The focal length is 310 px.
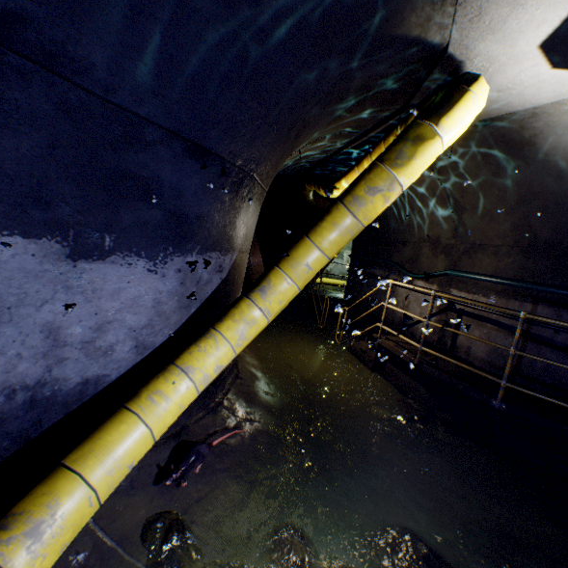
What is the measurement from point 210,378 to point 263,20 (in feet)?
9.44

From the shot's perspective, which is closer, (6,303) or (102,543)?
(6,303)

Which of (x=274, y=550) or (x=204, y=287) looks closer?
(x=274, y=550)

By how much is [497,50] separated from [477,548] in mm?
4714

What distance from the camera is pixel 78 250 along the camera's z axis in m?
2.11

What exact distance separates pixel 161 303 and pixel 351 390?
4.52 meters

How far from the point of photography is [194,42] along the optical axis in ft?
7.00

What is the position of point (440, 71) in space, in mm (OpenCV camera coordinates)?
(1743, -2371, 3443)

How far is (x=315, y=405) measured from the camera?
17.1 feet

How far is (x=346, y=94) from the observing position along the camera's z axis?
12.4ft

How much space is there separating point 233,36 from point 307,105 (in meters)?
1.32

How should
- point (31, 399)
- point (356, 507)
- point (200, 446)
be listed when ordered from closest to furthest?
point (31, 399)
point (200, 446)
point (356, 507)

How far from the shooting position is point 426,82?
145 inches

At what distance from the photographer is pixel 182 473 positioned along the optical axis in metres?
2.62

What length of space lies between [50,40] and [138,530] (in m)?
3.21

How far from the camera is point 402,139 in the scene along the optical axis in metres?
2.85

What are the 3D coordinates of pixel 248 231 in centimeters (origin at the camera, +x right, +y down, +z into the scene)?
(-48, -69, 409)

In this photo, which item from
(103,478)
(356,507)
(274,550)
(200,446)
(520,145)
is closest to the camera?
(103,478)

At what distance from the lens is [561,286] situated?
4827 mm

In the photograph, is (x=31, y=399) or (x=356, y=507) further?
(x=356, y=507)

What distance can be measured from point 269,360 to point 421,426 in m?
2.98

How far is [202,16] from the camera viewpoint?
206cm

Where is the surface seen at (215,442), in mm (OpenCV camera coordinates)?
(-660, 1519, 2968)
